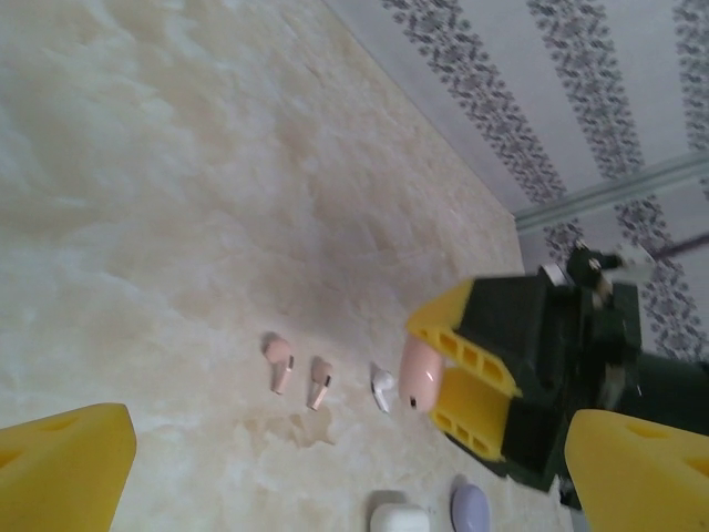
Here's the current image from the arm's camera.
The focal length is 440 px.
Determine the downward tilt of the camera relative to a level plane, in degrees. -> 33
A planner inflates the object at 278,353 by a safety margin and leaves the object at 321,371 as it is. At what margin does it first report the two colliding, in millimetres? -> 20
